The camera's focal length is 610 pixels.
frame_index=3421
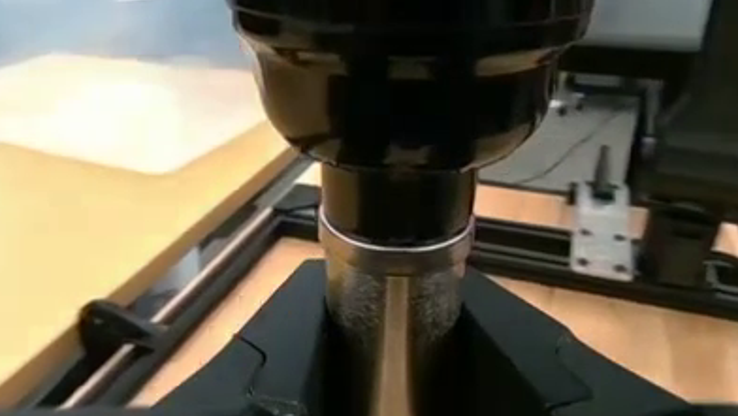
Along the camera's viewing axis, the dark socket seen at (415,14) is 62 mm out.
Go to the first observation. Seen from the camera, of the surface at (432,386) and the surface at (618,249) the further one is the surface at (618,249).
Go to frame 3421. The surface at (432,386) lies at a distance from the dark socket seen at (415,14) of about 52 mm.
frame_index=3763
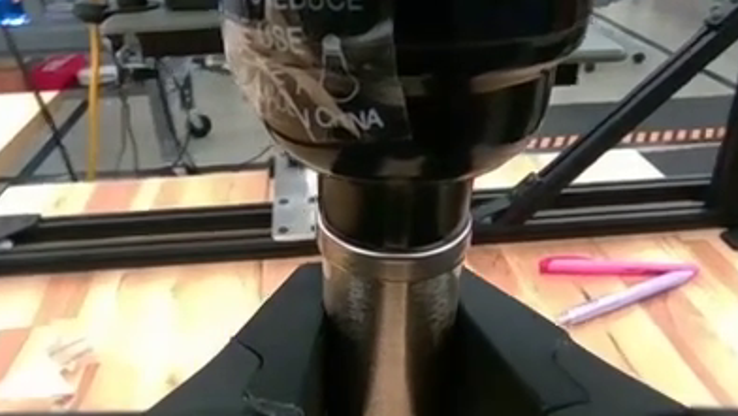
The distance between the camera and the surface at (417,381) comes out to 84 mm.
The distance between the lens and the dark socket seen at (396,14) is 60 mm.
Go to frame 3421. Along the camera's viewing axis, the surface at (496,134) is 71 mm out.
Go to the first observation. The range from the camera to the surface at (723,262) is 523 mm.
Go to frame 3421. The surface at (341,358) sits 86 mm from the camera.
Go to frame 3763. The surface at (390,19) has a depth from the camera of 60 mm.
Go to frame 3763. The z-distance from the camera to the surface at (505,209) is 525 mm.
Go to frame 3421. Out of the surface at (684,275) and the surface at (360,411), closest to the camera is the surface at (360,411).
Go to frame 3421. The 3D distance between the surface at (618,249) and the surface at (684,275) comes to 60 mm.
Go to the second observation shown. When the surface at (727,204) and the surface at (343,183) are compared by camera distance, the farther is the surface at (727,204).
